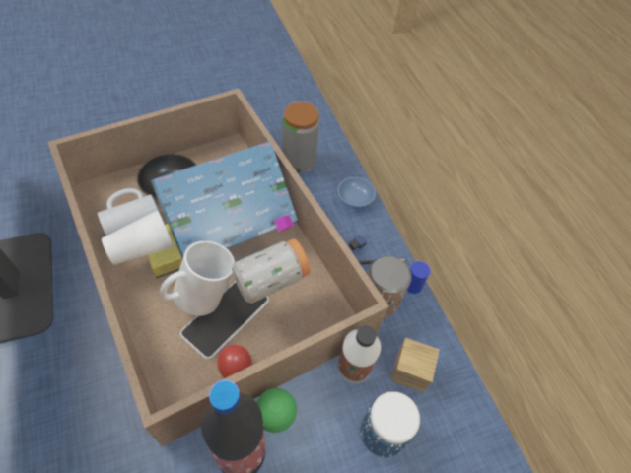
- camera range to the jar located at (301,135): 987 mm
- range to the cube located at (415,365): 786 mm
- estimated depth of the bottle located at (234,430): 549 mm
- depth reading for the mug located at (125,211): 911 mm
- which farther the spot at pixel (275,384) vs the spot at pixel (516,275): The spot at pixel (516,275)
- range to the spot at pixel (92,190): 1017 mm
